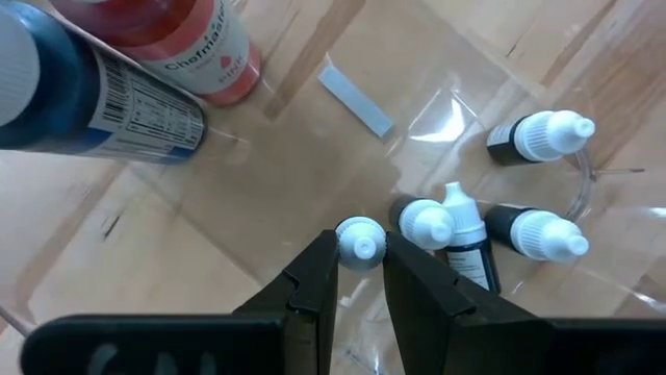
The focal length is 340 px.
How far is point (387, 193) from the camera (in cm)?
15.7
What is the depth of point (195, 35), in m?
0.093
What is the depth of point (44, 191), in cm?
16.1
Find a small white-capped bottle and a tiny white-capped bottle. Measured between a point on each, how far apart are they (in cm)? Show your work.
Small white-capped bottle: at (361, 234), depth ≈ 10.1 cm
Tiny white-capped bottle: at (548, 134), depth ≈ 11.1 cm
Gap in the image plane ≈ 7.0 cm
Depth gap = 11.1 - 10.1 = 1.0 cm
Distance = √(gap in the image plane² + depth gap²) = √(7.0² + 1.0²) = 7.1 cm
